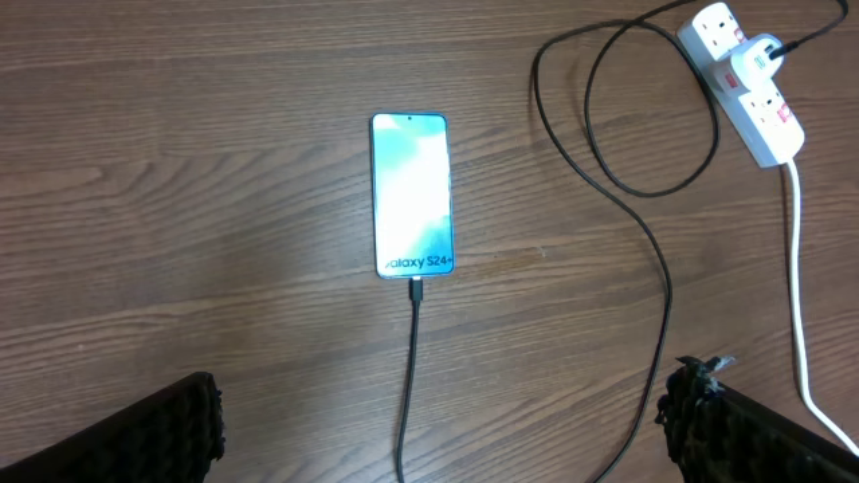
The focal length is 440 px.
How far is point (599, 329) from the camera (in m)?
0.474
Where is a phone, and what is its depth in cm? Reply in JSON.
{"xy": [412, 203], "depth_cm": 42.0}
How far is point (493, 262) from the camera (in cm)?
44.7
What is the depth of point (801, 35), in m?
0.569
